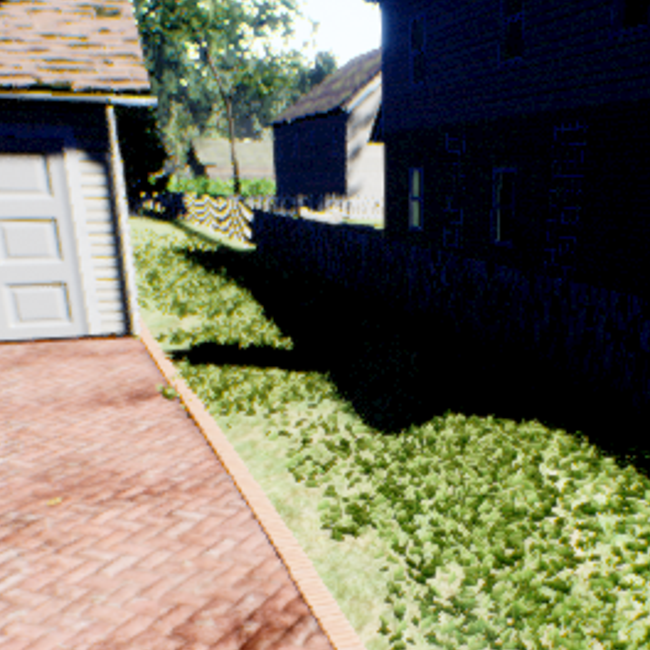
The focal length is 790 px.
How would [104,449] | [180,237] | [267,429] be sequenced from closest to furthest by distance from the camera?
[104,449] < [267,429] < [180,237]

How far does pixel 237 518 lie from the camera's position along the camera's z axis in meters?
6.47

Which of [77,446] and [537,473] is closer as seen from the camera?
[537,473]

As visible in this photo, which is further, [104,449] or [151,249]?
[151,249]

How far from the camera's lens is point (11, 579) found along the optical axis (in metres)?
5.58

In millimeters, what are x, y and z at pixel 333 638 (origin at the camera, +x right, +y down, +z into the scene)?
(52, 1969, 4664)

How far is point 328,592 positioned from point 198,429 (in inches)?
152

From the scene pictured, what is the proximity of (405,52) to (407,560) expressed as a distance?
62.9 feet

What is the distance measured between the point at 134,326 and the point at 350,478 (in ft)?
23.2

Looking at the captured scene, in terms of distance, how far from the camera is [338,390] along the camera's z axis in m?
9.97

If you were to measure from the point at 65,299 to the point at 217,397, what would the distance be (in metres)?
4.46

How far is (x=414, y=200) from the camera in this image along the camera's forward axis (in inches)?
888

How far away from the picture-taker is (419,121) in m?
21.9

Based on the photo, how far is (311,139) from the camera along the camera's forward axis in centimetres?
5844

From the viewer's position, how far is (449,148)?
20181 millimetres

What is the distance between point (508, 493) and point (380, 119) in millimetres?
19667

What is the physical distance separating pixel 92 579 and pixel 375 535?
2.11 meters

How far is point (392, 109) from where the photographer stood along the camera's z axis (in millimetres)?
23728

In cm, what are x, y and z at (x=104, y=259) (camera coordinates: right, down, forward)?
(-331, -83, 1312)

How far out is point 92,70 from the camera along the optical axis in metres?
12.8

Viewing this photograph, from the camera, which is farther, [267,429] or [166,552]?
[267,429]

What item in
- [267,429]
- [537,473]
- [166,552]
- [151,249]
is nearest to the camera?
[166,552]

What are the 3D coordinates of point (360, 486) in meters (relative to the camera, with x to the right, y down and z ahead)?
(0.34, 1.49, 7.02)
